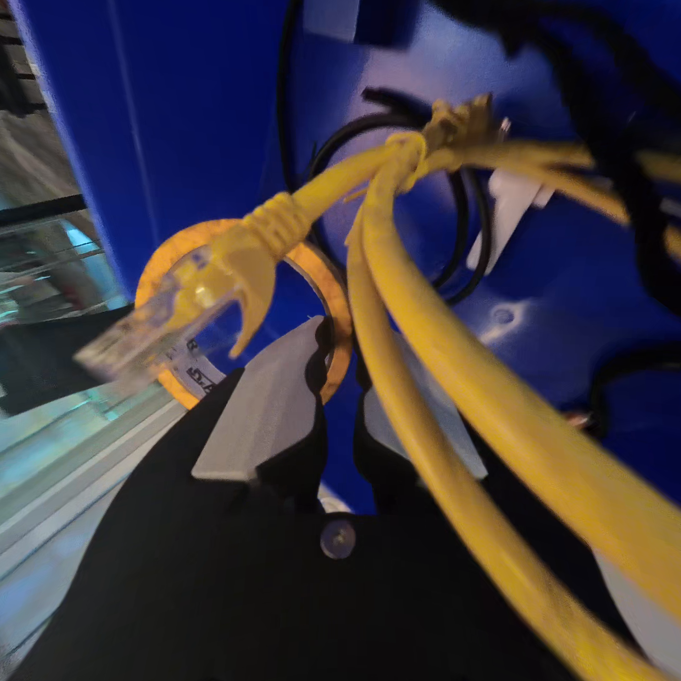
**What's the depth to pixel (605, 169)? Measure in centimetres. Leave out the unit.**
9.0

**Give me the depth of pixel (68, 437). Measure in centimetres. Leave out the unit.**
390.1

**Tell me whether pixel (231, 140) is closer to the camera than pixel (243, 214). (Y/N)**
Y

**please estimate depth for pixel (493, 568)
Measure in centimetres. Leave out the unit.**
4.5

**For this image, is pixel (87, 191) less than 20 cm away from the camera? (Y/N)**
Y

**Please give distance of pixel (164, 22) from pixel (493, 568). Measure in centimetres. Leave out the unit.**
18.9

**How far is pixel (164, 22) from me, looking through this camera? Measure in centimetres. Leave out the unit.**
10.6

